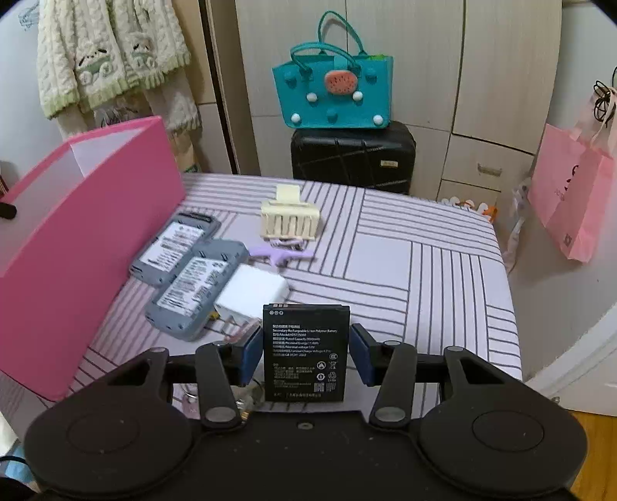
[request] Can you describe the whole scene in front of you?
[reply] You are holding a black battery above a striped white surface, where there are two grey rectangular items with white labels, a white block-shaped item, a cream clip and a purple item. A pink box stands on the left, and a pink bag hangs on the right. In the background are a teal bag on top of a black case, pale cabinets and a cream and green knitted garment.
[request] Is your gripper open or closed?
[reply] Closed on a black battery.
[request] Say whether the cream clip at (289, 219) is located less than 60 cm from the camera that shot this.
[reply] yep
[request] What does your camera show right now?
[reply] A black gripper holds a black rectangular battery over a white surface with dark stripes, with a pink box and several small items nearby.
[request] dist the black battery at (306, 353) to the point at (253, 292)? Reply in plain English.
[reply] approx 9.6 cm
